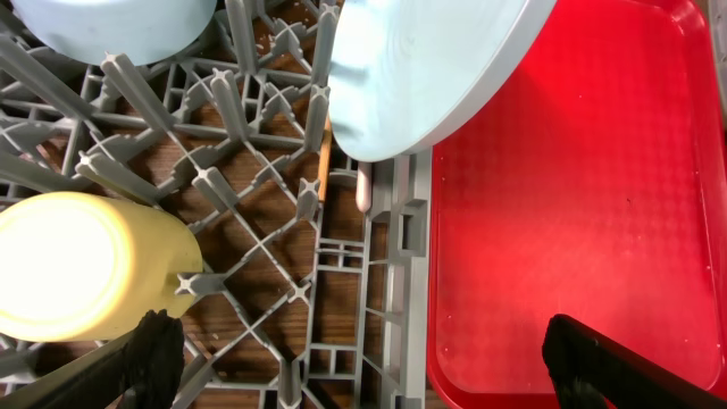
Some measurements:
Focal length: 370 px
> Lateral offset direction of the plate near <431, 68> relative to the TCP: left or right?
Compared with the jaws, the plate near <431, 68> is off to the right.
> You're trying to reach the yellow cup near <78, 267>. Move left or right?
Compared with the jaws, the yellow cup near <78, 267> is off to the left.
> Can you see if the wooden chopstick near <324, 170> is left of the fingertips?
yes
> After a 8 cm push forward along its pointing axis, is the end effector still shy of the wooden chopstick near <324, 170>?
yes
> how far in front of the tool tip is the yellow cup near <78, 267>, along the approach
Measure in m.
For the fingertips to be even with the yellow cup near <78, 267>, the arm must advance 0.041 m.
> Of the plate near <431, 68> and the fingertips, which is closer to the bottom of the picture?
The fingertips are closer to the bottom edge than the plate near <431, 68>.
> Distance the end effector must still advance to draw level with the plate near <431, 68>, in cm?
The plate near <431, 68> lies ahead of the gripper tips, along the gripper axis, by 11.5 cm.
